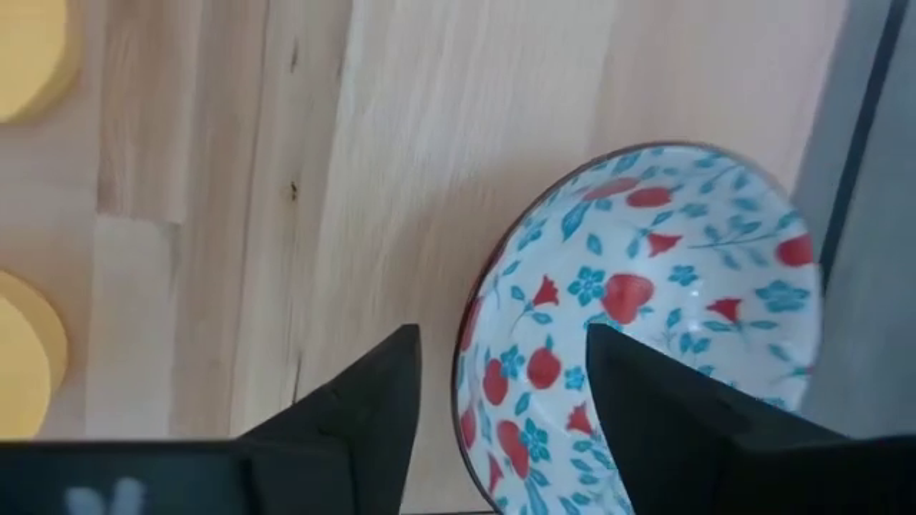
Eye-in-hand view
Is the floral mini bowl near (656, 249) on the gripper's line, within 4 centimeters? Write 1 for yes and 0 for no.
0
Distance from the jaw tips to the floral mini bowl along the approach axis? (Unit: centimeters) Leave out the unit.
5.7
